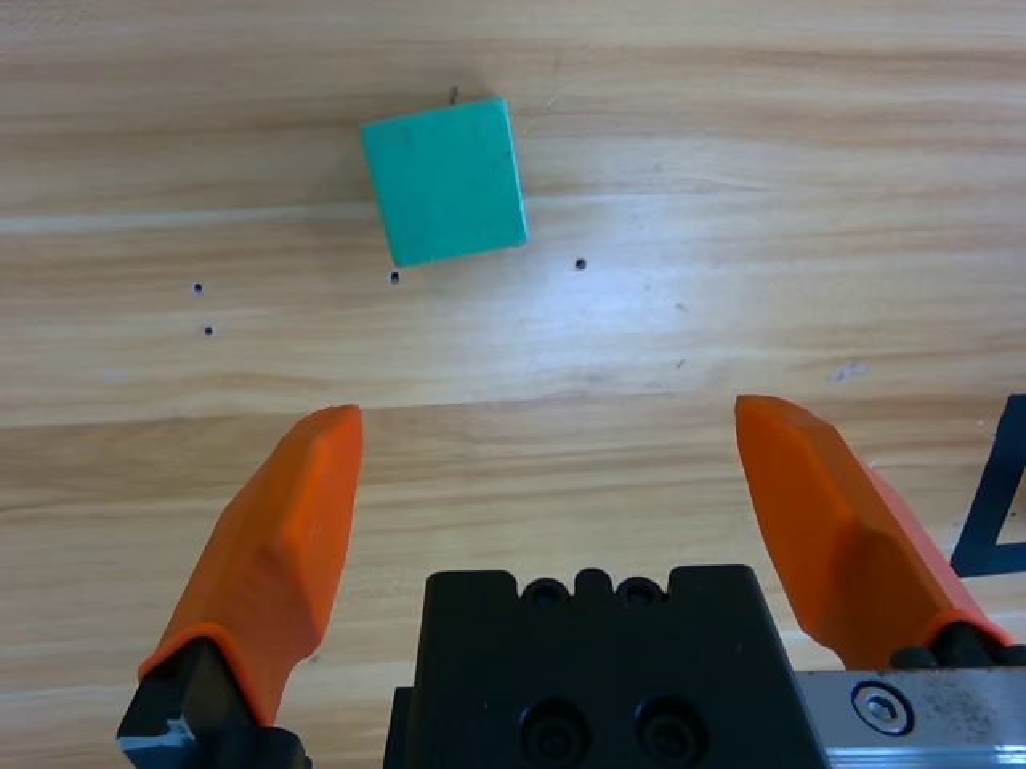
Before I pick it up, is the green cube at (x=444, y=180) wider than 3cm?
=> Yes.
Compare the green cube at (x=444, y=180) with the black tape at (x=994, y=499): which one is closer to the camera?
=> The green cube.
What distance separates the black tape at (x=994, y=499) from the green cube at (x=444, y=180)?
=> 29.4cm.
